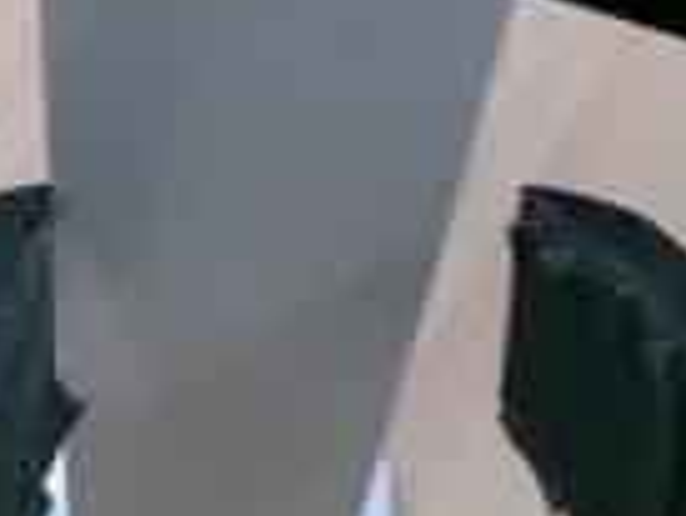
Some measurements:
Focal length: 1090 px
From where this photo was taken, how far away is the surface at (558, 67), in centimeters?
47.4 centimeters
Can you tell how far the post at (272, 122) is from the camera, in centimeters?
9.5 centimeters
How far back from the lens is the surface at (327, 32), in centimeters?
8.9 centimeters
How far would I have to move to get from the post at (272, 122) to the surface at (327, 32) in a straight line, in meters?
0.010 meters
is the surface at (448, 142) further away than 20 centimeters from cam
no
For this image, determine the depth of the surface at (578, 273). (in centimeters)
9.4 centimeters
